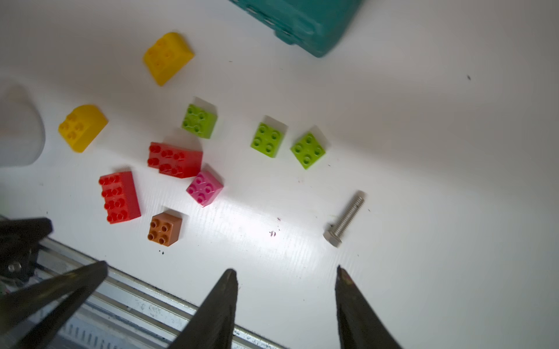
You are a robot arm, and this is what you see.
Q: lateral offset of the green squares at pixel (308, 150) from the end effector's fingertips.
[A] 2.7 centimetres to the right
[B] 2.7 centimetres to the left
A
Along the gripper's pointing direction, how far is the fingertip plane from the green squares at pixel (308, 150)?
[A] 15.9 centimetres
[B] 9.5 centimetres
A
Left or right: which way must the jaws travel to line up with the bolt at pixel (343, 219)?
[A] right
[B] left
A
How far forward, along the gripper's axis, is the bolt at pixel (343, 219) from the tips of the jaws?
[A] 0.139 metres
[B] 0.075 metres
A
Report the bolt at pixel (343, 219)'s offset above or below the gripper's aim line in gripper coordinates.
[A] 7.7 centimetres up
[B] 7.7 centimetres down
B
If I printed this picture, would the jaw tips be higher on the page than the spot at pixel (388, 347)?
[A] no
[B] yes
B
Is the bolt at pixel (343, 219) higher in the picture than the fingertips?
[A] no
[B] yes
B
